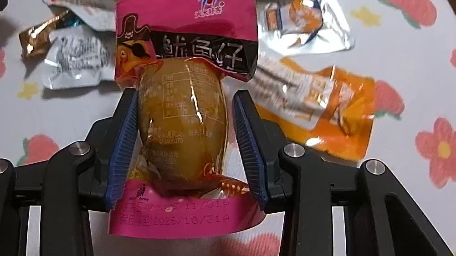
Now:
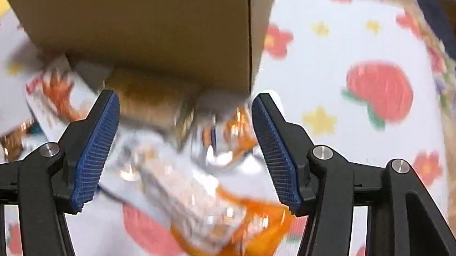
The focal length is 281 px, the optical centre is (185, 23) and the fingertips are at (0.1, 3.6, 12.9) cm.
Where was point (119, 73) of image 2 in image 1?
out of view
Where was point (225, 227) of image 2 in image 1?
[319, 93]
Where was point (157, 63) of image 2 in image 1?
out of view
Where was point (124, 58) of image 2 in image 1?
out of view
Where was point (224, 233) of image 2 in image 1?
[319, 100]
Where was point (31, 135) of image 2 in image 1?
[64, 28]
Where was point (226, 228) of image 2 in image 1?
[319, 94]
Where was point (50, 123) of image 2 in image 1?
[89, 12]
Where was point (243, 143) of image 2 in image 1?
[311, 22]
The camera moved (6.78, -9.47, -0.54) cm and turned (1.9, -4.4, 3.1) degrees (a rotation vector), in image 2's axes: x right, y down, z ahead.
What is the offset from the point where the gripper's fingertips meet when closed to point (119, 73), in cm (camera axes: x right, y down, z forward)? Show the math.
Match in image 1: out of view, so can't triangulate
Estimated depth: about 27.6 cm
Right of the camera: about -6.7 cm
Down from the camera: about 5.1 cm
Offset = (right, down, depth) - fingertips = (-6.7, 5.1, 27.6) - (0.1, 3.6, 12.9) = (-6.8, 1.5, 14.7) cm
Between the fingers? no
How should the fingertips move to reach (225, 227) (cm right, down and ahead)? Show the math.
Match in image 1: (319, 93)
Lens distortion: too large to triangulate
Estimated depth: about 14.8 cm
Right of the camera: about 2.6 cm
Down from the camera: about 13.5 cm
Offset = (right, down, depth) - fingertips = (2.6, 13.5, 14.8) - (0.1, 3.6, 12.9) = (2.5, 9.9, 1.9) cm
Between the fingers? no
